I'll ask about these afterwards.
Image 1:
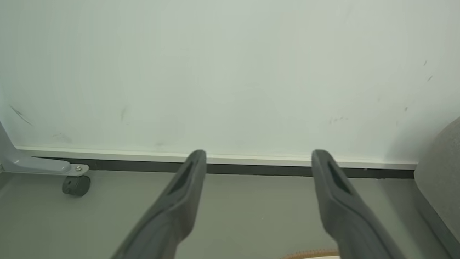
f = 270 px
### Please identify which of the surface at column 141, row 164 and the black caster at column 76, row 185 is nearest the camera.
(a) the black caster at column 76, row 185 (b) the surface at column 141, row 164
(a) the black caster at column 76, row 185

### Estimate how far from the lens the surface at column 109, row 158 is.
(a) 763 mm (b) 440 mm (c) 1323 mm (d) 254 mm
(a) 763 mm

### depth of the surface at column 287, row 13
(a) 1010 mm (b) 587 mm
(b) 587 mm

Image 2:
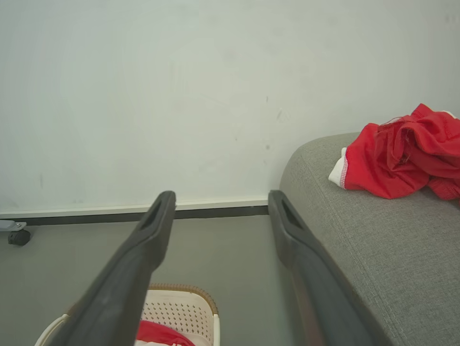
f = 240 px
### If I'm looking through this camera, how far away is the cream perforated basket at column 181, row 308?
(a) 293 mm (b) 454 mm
(b) 454 mm

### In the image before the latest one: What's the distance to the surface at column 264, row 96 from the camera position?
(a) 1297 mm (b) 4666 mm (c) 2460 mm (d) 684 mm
(d) 684 mm

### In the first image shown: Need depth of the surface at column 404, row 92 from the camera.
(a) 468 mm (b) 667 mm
(b) 667 mm

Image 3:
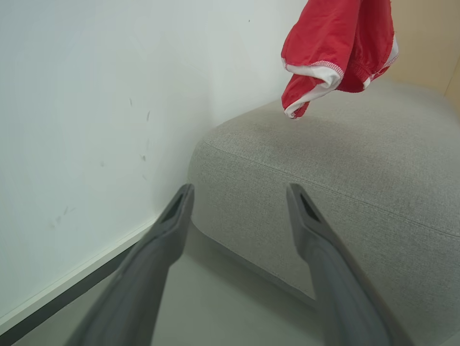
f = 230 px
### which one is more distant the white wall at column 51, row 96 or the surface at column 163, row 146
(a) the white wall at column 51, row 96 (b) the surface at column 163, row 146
(b) the surface at column 163, row 146

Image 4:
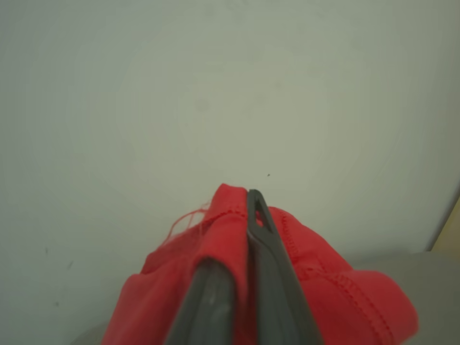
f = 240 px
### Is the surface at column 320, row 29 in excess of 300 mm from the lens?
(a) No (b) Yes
(b) Yes

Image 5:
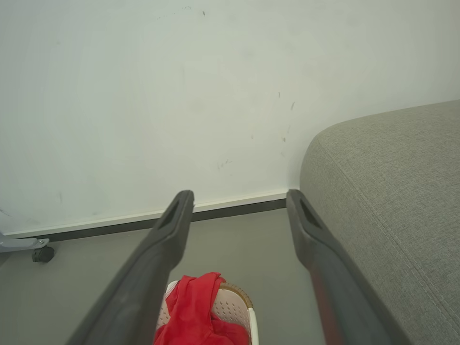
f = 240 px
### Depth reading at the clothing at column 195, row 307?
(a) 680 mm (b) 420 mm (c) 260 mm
(b) 420 mm

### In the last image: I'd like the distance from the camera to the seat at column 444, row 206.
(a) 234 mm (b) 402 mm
(a) 234 mm

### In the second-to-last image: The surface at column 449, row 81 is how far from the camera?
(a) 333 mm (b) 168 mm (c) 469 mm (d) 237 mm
(c) 469 mm

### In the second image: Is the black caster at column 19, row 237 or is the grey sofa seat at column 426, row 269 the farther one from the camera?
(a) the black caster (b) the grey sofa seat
(a) the black caster

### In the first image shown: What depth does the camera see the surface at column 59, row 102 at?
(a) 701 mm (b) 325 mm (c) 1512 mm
(a) 701 mm

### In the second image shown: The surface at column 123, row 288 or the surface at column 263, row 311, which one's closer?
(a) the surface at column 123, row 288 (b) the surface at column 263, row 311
(a) the surface at column 123, row 288

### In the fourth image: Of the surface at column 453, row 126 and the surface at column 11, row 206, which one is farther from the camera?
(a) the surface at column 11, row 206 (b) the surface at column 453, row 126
(b) the surface at column 453, row 126

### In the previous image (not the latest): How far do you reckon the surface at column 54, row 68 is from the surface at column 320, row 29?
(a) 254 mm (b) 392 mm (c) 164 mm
(b) 392 mm

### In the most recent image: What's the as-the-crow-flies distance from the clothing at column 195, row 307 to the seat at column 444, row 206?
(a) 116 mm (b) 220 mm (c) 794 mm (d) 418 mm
(d) 418 mm

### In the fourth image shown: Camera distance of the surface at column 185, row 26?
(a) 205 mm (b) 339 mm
(b) 339 mm

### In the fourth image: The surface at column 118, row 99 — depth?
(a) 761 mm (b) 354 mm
(b) 354 mm

